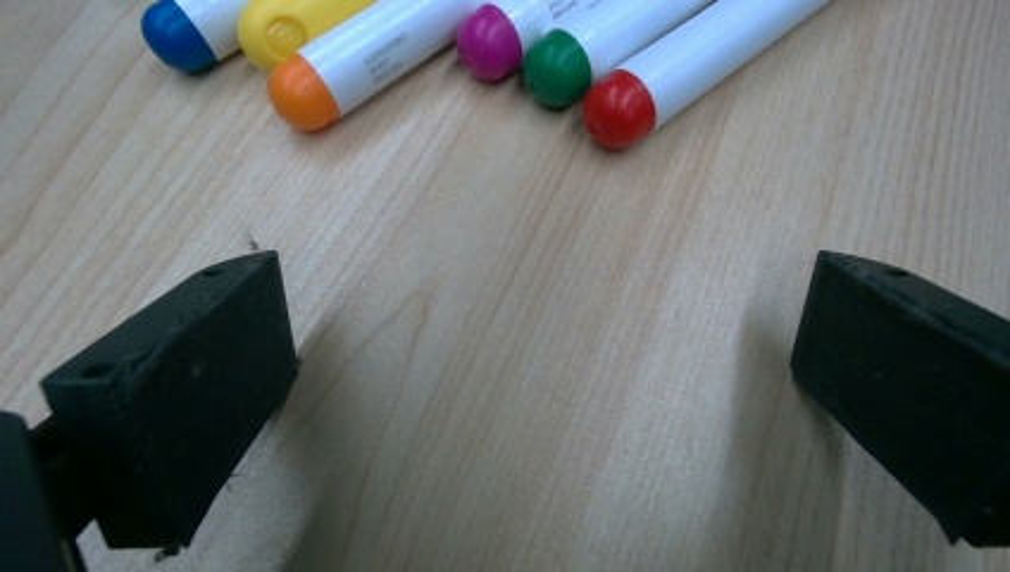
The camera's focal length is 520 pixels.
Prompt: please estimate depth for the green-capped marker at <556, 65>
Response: In this image, the depth of the green-capped marker at <556, 65> is roughly 10.6 centimeters.

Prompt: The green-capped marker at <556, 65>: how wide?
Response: The green-capped marker at <556, 65> measures 1.3 centimeters across.

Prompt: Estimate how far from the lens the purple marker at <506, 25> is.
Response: Measured from the camera, the purple marker at <506, 25> is 10.9 centimeters away.

